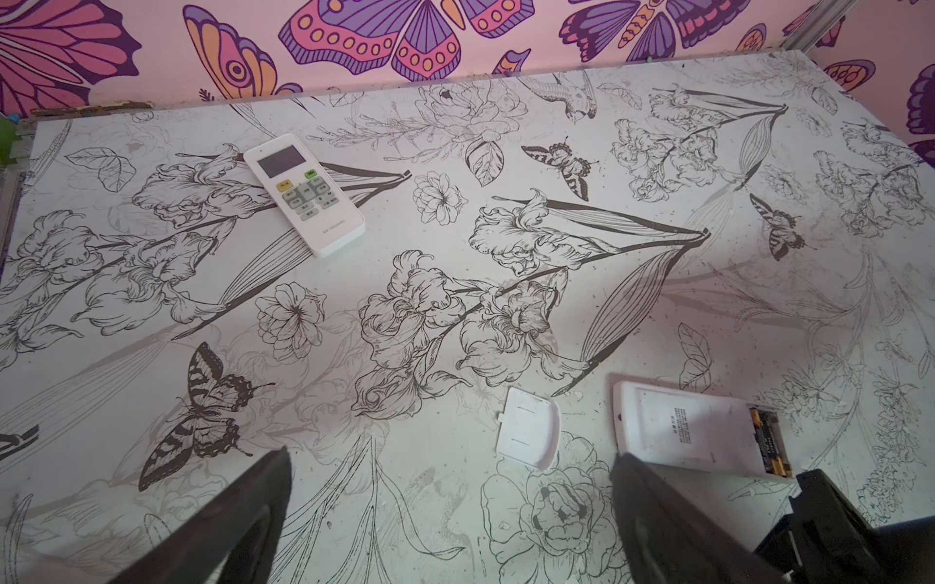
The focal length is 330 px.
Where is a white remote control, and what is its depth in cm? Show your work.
Location: (307, 193)
Edge pixels: (281, 209), (327, 175)
Apparent size = √((327 − 281)² + (209 − 175)²) = 57 px
Real size ≈ 5.2 cm
Distance from the camera = focal length × real size ÷ apparent size = 330 × 5.2 ÷ 57 = 30.1 cm
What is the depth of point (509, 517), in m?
0.231
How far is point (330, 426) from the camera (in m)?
0.240
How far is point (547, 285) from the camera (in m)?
0.315
